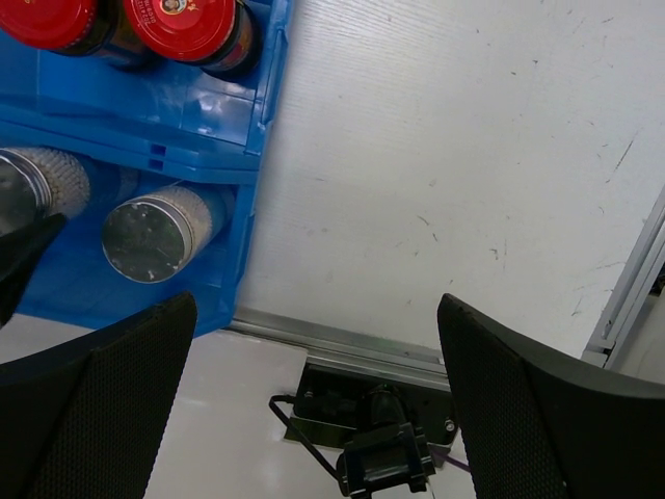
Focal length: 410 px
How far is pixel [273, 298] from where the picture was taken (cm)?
Roughly 44.7 cm from the viewpoint.
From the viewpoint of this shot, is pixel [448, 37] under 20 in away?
yes
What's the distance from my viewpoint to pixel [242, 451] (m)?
0.503 m from the camera.
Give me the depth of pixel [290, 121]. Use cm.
Estimated at 39.2 cm.
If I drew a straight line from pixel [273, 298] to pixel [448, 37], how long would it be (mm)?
Around 310 mm, point to point.
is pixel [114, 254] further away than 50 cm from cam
no
